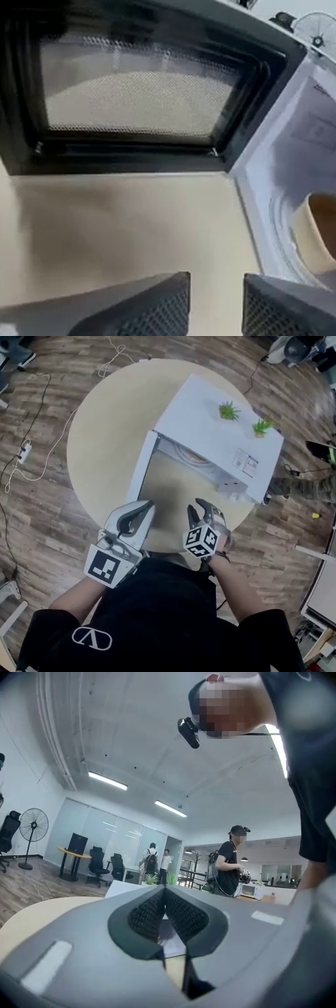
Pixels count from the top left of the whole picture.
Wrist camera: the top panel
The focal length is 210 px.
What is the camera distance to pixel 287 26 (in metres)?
2.34

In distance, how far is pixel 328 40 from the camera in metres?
2.14

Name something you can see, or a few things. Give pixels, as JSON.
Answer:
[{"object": "dark-framed door", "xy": [125, 67]}]

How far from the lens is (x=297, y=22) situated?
2256mm

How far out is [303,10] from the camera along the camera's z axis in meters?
2.34
